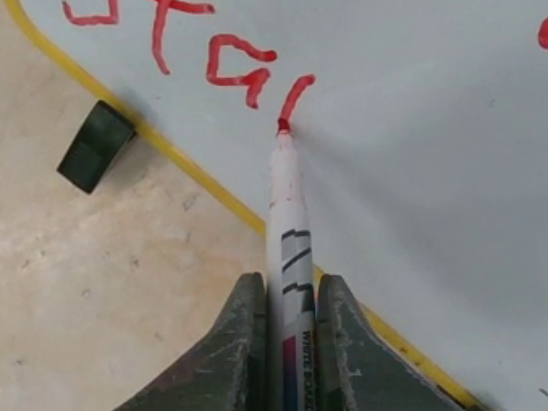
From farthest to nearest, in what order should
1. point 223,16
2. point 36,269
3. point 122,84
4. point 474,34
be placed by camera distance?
point 36,269 > point 122,84 > point 223,16 > point 474,34

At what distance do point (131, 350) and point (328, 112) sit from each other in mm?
117

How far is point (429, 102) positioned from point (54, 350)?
0.157 m

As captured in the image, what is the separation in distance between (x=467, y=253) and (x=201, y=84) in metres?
0.086

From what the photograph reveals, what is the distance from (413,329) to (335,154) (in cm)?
6.6

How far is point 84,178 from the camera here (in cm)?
21.7

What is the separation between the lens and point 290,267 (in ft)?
0.469

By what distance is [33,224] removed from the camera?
0.244 metres

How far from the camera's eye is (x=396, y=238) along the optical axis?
7.60 inches

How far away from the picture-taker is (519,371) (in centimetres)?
20.1

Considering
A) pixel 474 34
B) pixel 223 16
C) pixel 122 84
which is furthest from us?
pixel 122 84

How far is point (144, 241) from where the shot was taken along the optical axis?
24.4 cm

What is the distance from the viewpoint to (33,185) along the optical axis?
0.799 ft

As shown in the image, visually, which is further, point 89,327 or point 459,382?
point 89,327

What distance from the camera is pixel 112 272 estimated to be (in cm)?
24.4

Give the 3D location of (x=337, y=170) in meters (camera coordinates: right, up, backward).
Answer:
(0.017, 0.009, -0.189)

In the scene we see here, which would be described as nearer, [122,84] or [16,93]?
[122,84]

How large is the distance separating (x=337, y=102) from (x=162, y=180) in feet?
0.296

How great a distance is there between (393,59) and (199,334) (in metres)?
0.128

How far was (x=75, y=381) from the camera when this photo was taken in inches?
9.58

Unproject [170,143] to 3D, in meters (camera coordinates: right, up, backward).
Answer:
(-0.032, 0.019, -0.219)

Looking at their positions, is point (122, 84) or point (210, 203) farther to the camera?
point (210, 203)

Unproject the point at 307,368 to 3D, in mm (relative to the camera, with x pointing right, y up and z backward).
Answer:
(5, -24, -104)
